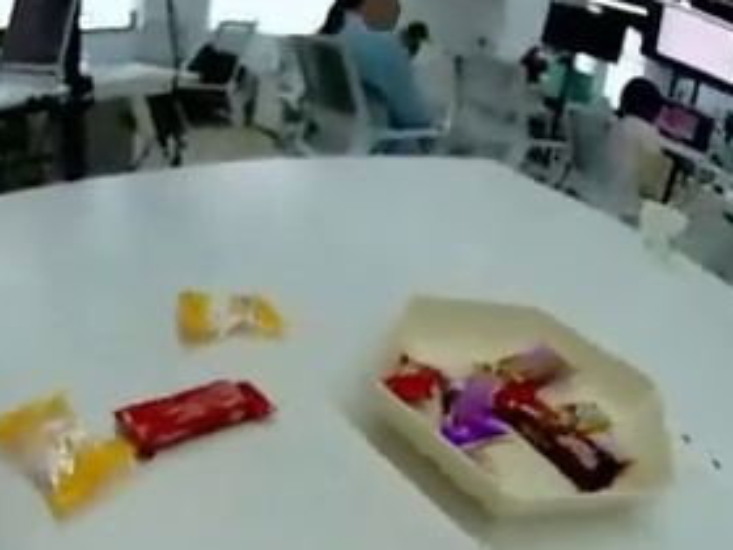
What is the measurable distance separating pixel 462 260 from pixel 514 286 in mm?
66

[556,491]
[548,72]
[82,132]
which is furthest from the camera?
[548,72]

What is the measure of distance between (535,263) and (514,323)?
23.4 cm

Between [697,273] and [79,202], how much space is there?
2.965 ft

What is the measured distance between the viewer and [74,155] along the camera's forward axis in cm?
89.8

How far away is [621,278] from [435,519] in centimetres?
51.8

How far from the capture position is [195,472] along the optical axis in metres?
0.26

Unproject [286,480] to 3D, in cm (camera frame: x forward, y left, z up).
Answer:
(26.3, 3.9, -10.3)

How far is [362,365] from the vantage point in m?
0.37

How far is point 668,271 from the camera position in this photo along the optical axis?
0.76 m

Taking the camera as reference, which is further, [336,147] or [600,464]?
[336,147]

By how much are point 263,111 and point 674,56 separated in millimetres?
3553

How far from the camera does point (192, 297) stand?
0.38 m

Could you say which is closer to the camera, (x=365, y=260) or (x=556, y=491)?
(x=556, y=491)

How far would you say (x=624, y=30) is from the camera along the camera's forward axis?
3202mm

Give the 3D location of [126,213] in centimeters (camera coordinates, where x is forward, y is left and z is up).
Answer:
(56.5, 25.6, 7.5)

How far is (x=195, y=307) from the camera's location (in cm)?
36.7

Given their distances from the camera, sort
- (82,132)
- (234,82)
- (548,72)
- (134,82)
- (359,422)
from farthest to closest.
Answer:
(548,72)
(234,82)
(134,82)
(82,132)
(359,422)

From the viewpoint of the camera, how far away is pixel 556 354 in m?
0.40

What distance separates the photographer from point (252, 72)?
486.3 cm

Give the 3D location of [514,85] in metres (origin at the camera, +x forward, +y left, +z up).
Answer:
(2.403, -0.688, 0.891)

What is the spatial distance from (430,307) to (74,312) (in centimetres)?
26.4

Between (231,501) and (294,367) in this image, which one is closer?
(231,501)
